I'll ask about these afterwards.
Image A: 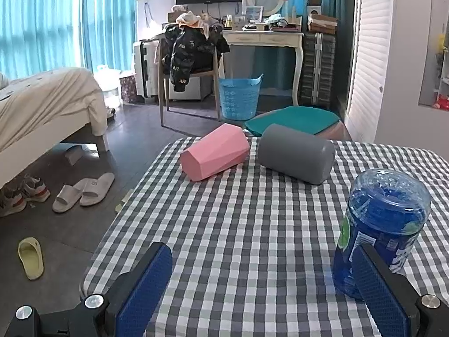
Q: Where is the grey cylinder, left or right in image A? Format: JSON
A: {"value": "right"}
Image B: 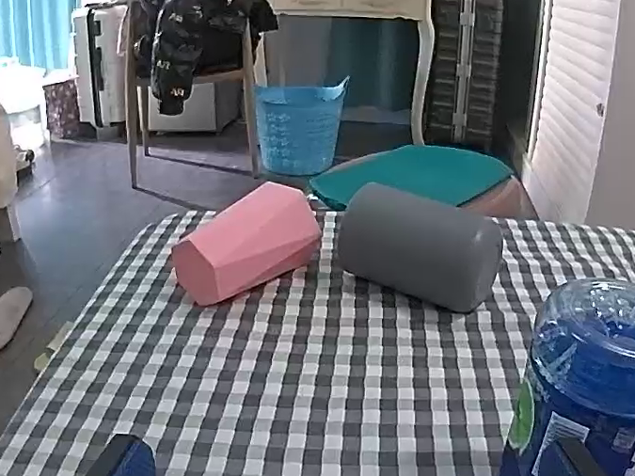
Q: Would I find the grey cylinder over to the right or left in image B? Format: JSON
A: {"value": "right"}
